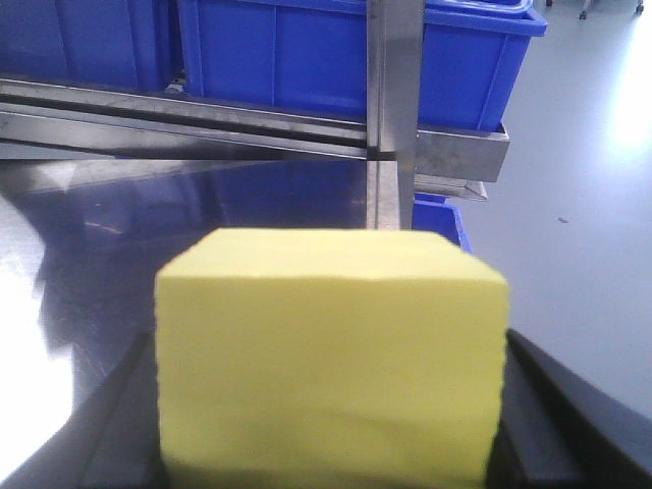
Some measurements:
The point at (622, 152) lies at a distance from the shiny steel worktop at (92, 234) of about 217.1cm.
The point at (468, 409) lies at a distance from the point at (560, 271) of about 156.8cm.
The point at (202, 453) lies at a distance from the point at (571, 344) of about 139.3cm.
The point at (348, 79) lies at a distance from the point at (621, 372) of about 103.3cm.
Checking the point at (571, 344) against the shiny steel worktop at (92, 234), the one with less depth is the shiny steel worktop at (92, 234).
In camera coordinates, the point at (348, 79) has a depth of 66.6cm.
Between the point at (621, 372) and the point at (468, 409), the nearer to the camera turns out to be the point at (468, 409).
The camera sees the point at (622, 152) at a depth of 209.4cm.
